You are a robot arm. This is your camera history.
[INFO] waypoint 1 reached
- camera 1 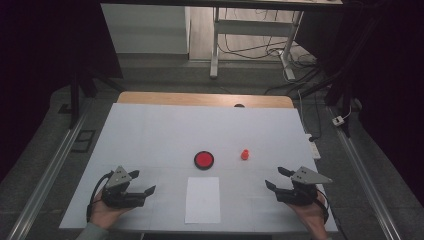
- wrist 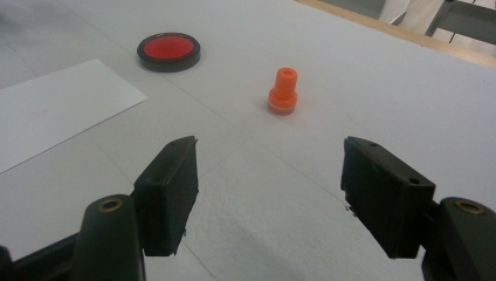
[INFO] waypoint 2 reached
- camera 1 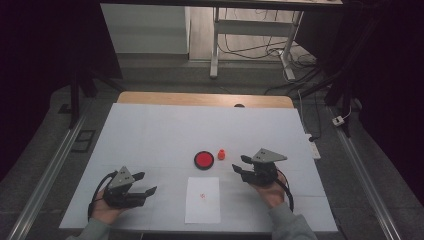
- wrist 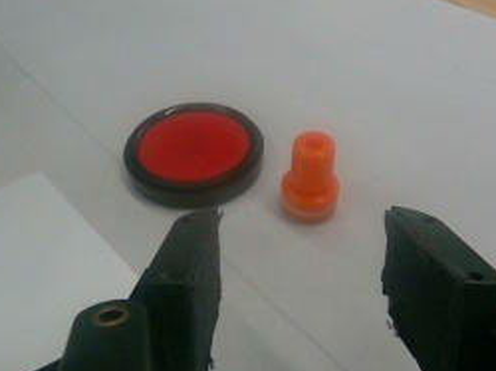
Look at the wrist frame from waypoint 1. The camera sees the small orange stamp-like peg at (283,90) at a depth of 21.9 cm.
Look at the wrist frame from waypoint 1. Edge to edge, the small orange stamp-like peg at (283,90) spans 2.3 cm.
